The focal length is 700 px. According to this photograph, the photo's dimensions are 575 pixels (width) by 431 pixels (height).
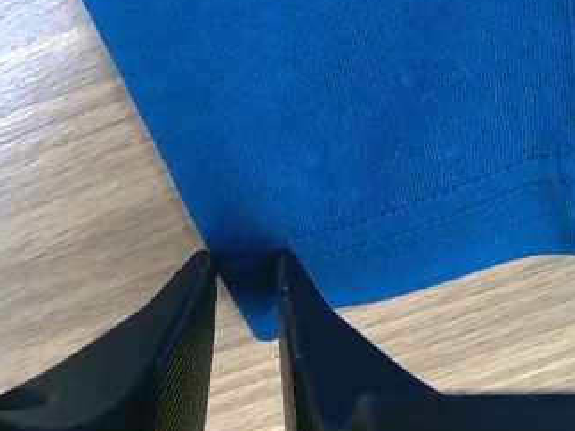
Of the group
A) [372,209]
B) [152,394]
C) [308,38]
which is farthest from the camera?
[372,209]

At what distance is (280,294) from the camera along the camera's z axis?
12.6 centimetres

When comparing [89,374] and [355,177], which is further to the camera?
[355,177]

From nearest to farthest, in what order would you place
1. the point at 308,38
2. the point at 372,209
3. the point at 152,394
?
the point at 152,394
the point at 308,38
the point at 372,209

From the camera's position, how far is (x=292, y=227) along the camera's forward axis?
5.59 inches

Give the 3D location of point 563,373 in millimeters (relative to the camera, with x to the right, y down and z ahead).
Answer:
(73, 41, 187)

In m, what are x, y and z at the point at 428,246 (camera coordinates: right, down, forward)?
(0.029, 0.006, 0.146)

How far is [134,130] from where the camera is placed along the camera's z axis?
0.428ft

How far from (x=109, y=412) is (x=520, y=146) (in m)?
0.094

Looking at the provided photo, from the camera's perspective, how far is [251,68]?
0.121 metres

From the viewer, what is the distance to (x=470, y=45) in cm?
12.0

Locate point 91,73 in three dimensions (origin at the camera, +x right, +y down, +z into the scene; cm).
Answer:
(-3.5, -2.5, 12.3)

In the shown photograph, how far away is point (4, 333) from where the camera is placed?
158mm

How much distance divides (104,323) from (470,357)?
0.299ft

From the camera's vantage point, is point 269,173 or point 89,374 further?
point 269,173

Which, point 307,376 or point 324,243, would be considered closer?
point 307,376

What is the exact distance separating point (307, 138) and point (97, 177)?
0.138ft

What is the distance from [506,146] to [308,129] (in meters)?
0.037

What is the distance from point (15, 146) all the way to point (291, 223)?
55 millimetres

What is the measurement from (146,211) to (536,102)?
7.8cm

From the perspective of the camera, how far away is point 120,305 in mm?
156

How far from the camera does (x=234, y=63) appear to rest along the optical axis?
12.0 centimetres

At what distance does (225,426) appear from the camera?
0.185 metres
